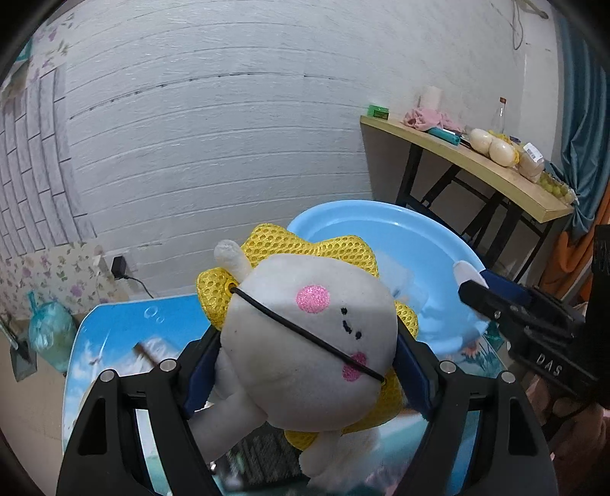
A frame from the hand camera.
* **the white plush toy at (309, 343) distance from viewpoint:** 7.7 cm
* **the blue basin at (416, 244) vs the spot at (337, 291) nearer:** The spot at (337, 291)
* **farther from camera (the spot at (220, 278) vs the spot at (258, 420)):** The spot at (220, 278)
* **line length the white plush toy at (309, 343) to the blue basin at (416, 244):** 30.7 cm
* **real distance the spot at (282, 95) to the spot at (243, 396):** 64.9 cm
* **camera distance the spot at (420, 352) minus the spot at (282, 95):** -43.7 cm
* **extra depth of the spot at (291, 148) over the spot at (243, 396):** 55.0 cm
